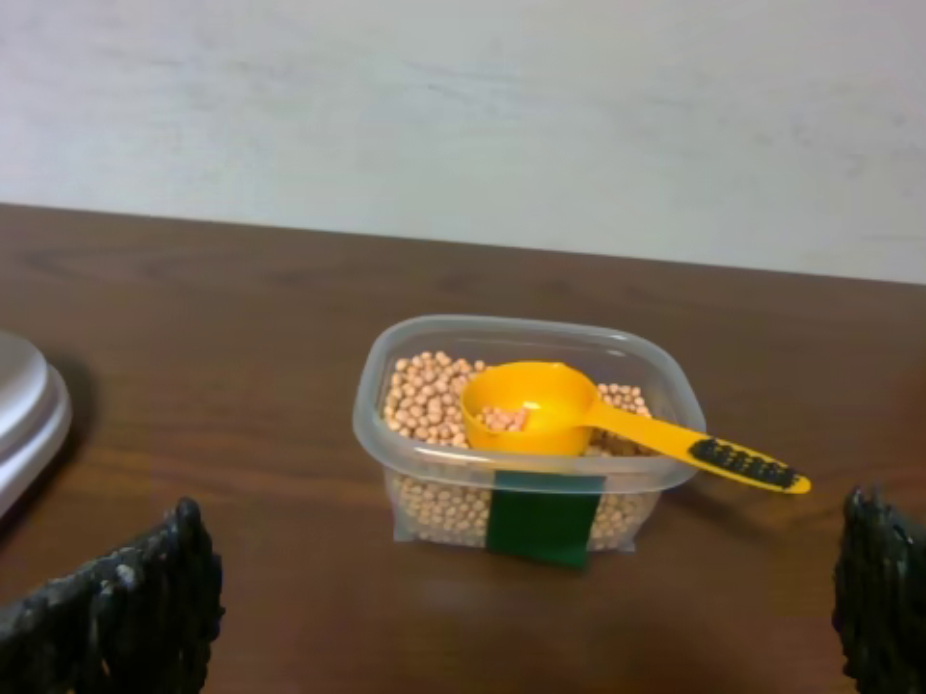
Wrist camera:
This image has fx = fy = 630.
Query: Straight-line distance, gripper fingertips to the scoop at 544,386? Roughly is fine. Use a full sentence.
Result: The distance separating the scoop at 544,386 from the fingertips is 232 mm.
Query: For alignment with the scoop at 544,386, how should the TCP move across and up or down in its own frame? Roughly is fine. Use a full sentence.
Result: It's 14 mm right and 84 mm down in the gripper's frame.
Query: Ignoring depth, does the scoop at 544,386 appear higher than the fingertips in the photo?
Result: Yes.
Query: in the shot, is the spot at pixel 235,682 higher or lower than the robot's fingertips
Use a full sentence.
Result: In the shot, the spot at pixel 235,682 appears lower than the robot's fingertips.
